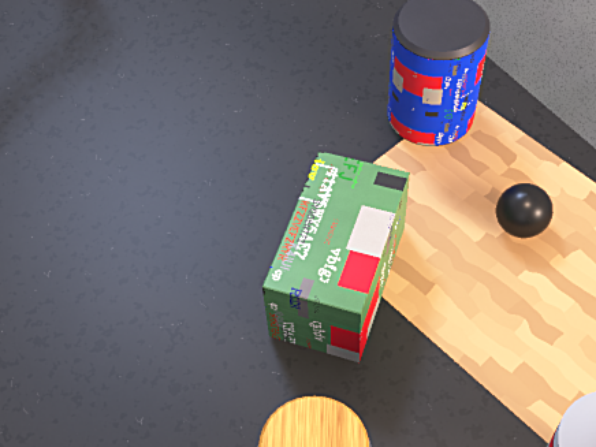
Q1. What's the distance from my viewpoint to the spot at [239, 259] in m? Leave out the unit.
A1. 0.729

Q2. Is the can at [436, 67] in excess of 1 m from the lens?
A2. nope

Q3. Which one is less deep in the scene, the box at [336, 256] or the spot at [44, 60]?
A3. box at [336, 256]

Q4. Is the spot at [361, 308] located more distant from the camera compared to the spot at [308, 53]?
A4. nope

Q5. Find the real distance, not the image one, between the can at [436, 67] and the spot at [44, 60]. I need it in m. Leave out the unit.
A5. 0.383

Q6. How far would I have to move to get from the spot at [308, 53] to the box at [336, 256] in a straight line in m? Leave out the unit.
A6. 0.282

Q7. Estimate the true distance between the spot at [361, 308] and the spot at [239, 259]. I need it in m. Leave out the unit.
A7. 0.148

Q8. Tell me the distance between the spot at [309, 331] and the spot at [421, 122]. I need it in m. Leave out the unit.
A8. 0.210

